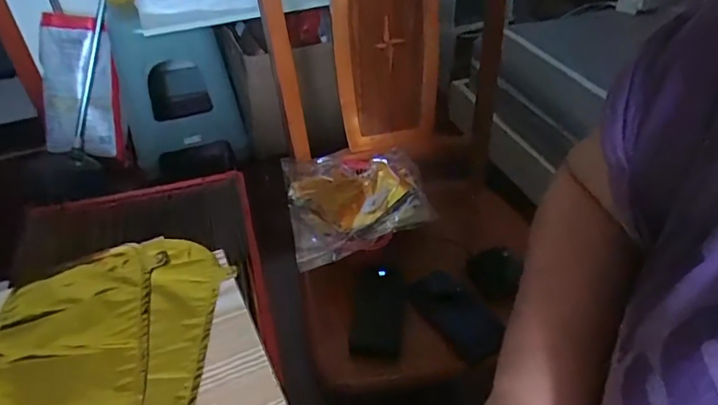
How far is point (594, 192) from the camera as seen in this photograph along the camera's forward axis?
1.167 ft

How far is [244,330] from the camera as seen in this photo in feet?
1.285

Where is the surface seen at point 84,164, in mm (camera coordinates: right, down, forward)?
(-981, -134, 1875)

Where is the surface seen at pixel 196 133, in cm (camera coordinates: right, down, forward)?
(-61.4, -26.1, 198.9)

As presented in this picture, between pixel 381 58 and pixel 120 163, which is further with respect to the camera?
pixel 120 163

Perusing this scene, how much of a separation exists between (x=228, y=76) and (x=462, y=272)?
1280 millimetres

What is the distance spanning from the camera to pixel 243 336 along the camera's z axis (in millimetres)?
387

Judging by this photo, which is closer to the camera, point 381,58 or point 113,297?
point 113,297

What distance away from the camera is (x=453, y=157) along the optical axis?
110.4cm

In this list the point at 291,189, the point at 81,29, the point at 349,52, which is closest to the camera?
the point at 291,189

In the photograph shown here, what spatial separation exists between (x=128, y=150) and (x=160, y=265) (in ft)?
5.304

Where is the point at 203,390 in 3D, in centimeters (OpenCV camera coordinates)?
(-10.6, 12.7, 35.7)

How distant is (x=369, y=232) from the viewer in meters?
0.824

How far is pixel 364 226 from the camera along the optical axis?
841 millimetres

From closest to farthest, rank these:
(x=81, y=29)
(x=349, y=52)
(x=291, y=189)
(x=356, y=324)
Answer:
(x=356, y=324)
(x=291, y=189)
(x=349, y=52)
(x=81, y=29)

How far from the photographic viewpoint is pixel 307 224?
0.847 m

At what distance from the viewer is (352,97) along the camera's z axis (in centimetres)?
108.4

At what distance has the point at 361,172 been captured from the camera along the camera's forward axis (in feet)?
3.300

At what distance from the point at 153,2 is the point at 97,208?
2.817 feet

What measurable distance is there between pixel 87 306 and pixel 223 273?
4.15 inches

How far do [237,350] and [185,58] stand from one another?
58.48 inches

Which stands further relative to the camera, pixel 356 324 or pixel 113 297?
pixel 356 324

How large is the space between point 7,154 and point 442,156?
1.603 m
